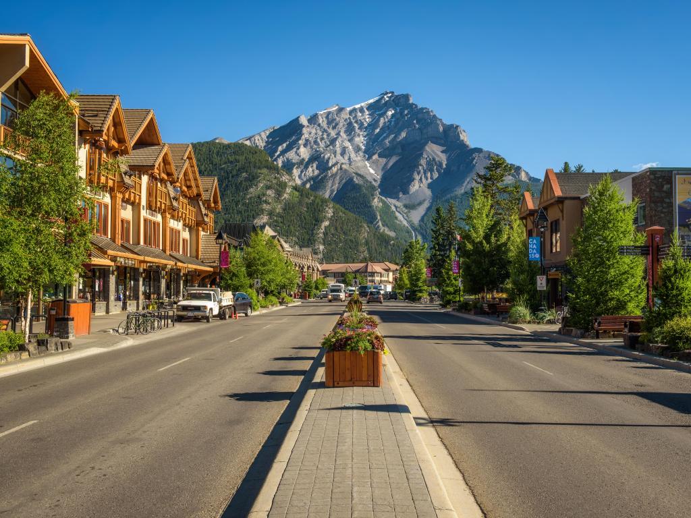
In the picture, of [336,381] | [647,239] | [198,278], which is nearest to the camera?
[336,381]

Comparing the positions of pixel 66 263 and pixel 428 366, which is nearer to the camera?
pixel 428 366

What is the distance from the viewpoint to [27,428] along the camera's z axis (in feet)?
28.8

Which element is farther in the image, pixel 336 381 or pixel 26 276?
pixel 26 276

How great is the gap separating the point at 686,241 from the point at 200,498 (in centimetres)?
3398

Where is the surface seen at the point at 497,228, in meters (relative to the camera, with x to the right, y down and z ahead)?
(12.33, -2.49, 52.19)

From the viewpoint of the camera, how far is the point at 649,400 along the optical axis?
11250mm

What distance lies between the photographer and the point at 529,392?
11.9 meters

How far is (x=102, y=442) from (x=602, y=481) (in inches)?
228

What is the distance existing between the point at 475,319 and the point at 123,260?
75.2ft

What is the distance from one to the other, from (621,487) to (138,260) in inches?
1493

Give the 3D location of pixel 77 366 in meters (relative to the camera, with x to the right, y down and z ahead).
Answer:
(-6.73, 2.71, 16.20)

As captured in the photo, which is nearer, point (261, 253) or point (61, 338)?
point (61, 338)

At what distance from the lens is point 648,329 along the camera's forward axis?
20.2m

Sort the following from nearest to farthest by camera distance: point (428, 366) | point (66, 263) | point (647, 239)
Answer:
point (428, 366) → point (66, 263) → point (647, 239)

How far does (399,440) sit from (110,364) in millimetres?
11452

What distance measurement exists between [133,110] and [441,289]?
38.7m

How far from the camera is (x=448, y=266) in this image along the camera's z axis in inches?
2776

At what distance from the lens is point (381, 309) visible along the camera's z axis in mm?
62000

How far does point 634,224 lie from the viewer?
3631 centimetres

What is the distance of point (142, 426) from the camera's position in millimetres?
8859

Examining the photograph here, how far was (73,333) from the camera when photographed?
22.4 m

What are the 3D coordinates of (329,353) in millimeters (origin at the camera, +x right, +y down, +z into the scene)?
(-276, 1647, 11188)
